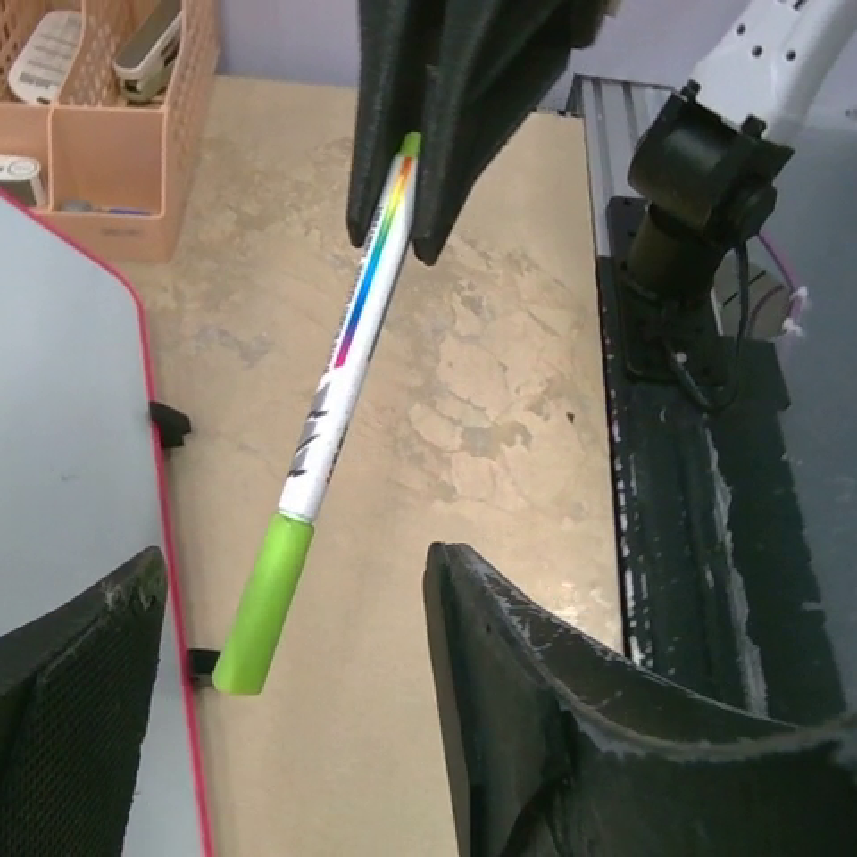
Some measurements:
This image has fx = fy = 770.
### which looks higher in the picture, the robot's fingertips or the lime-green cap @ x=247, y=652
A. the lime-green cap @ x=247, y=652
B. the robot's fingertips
B

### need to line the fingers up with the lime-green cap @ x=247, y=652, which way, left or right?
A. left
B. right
A

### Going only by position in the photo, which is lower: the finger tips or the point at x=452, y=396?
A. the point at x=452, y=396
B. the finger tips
B

